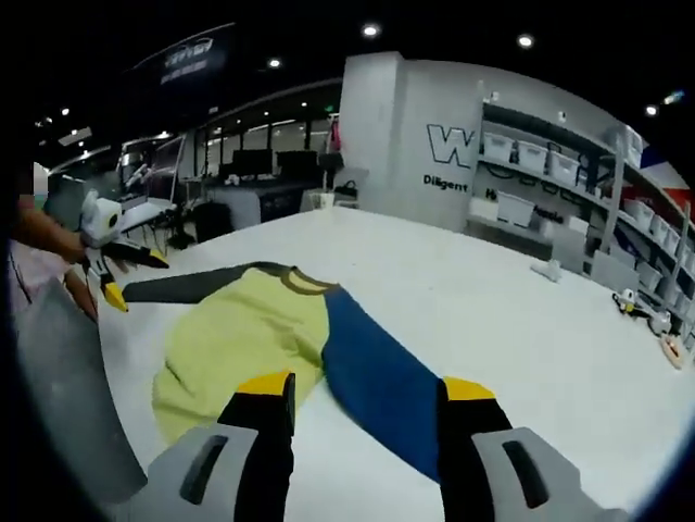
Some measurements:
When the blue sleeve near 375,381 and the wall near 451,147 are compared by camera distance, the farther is the wall.
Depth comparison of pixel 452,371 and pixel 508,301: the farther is pixel 508,301.
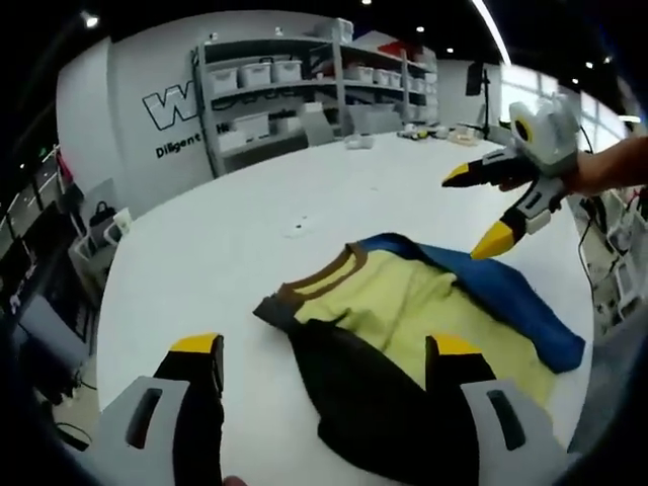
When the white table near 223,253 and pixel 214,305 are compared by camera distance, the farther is the white table near 223,253.
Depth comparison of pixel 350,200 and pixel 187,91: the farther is pixel 187,91.
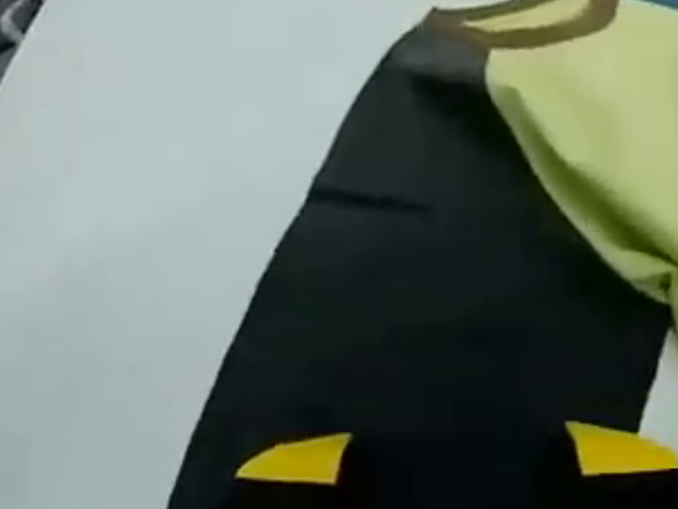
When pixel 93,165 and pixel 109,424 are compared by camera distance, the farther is pixel 93,165.
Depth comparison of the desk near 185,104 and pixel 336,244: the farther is the desk near 185,104.
